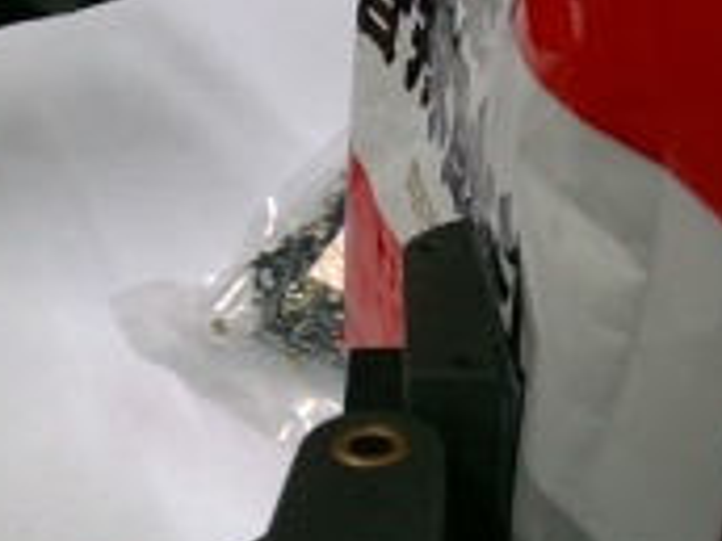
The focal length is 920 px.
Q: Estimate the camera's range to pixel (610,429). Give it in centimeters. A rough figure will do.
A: 6 cm
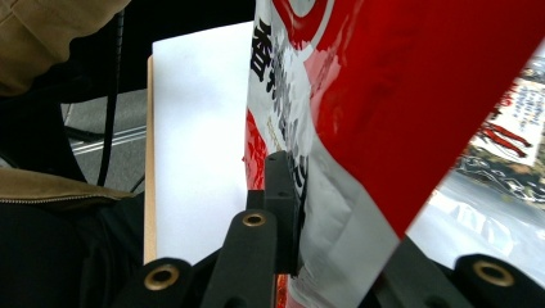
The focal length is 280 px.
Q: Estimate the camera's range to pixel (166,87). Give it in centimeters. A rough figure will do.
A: 36 cm
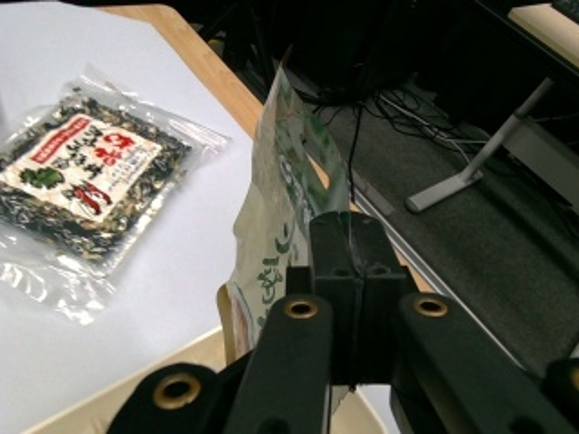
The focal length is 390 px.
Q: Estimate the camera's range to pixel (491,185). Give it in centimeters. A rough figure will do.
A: 182 cm
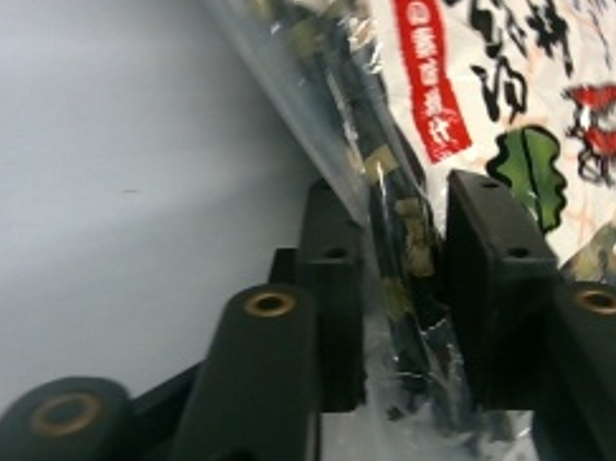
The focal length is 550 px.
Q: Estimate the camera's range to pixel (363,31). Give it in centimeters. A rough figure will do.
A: 10 cm
